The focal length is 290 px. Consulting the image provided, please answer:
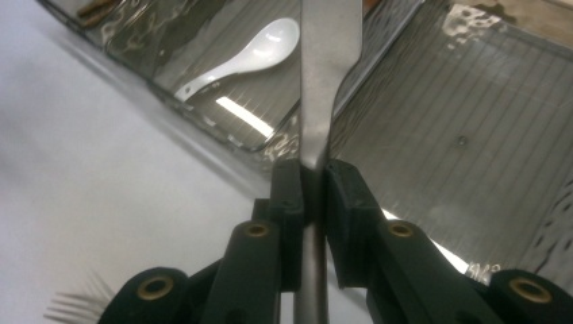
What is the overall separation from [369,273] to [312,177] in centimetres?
3.4

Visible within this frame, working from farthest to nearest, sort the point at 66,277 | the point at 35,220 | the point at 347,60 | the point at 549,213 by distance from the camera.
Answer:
the point at 35,220 → the point at 66,277 → the point at 549,213 → the point at 347,60

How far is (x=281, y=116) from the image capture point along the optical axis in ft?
0.87

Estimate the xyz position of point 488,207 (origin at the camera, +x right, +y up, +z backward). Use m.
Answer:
(0.150, -0.034, -0.217)

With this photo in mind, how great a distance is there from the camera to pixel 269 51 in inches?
10.53

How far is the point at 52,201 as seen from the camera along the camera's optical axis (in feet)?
0.88

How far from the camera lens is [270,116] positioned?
26.6 centimetres

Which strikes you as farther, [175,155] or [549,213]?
[175,155]

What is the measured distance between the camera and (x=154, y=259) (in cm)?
23.9

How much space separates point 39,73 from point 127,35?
169 millimetres

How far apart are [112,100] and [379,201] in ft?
0.90

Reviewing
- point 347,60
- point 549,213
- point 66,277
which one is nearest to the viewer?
point 347,60

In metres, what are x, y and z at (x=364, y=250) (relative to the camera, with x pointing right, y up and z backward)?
(0.018, -0.020, -0.066)

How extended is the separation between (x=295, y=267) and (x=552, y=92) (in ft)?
0.94

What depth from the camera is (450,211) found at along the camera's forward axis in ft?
0.72

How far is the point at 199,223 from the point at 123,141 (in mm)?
115

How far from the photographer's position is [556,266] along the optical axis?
0.18 m

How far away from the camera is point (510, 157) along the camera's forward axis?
22.6 centimetres

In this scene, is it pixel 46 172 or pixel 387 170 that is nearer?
pixel 387 170

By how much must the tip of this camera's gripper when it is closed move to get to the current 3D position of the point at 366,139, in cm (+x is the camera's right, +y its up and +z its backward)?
(5.9, 2.5, -13.3)

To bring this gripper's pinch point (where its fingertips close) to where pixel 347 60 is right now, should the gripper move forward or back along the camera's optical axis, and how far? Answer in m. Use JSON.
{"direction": "back", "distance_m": 0.024}

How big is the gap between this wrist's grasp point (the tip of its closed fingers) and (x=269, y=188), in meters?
0.14

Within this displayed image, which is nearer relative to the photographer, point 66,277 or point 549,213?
point 549,213

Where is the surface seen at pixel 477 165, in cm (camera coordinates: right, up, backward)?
(14.9, -0.3, -22.7)

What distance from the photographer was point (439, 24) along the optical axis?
27.2 centimetres

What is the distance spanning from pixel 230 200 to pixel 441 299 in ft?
0.70

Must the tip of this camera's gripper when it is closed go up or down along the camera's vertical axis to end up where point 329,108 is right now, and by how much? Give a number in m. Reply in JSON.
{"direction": "up", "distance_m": 0.023}
